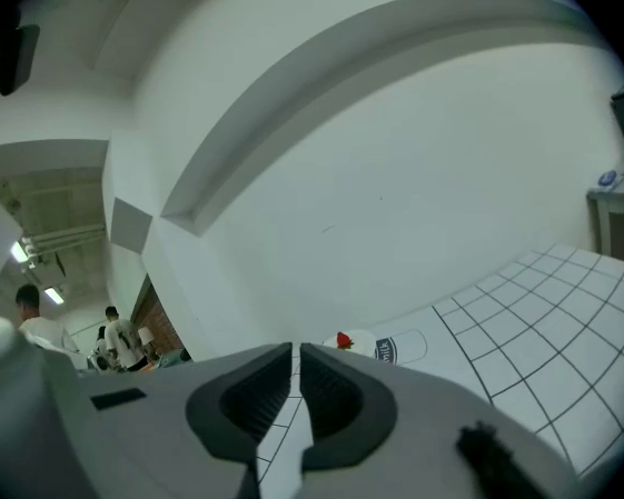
Q1. distance camera the spot at 337,166
Answer in inches. Leave out the unit.
A1. 17.6

Q2. distance camera the spot at 164,346
Answer in inches. Leave out the unit.
A2. 49.6

Q3. distance camera the spot at 202,171
Answer in inches. Leave out the unit.
A3. 20.5

